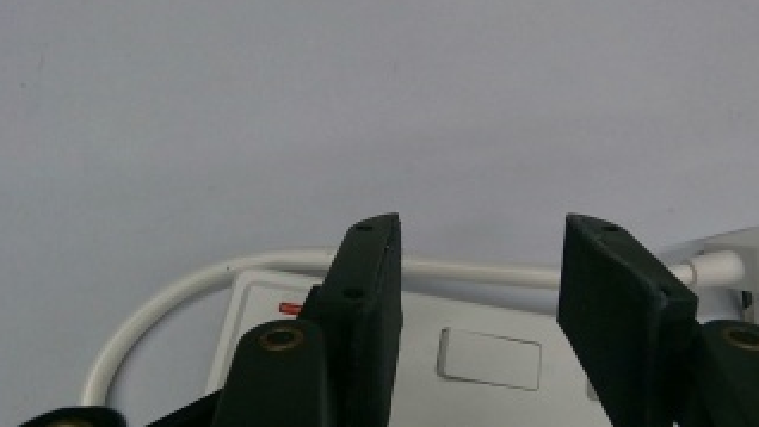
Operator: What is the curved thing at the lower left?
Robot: A white cable.
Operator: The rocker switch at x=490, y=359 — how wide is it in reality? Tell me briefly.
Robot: The real-world width of the rocker switch at x=490, y=359 is close to 1.4 centimetres.
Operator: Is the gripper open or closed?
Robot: It is open.
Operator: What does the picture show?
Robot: Two black gripper fingers are held over a white power strip or switch panel with a white cable, on a plain light grey surface.
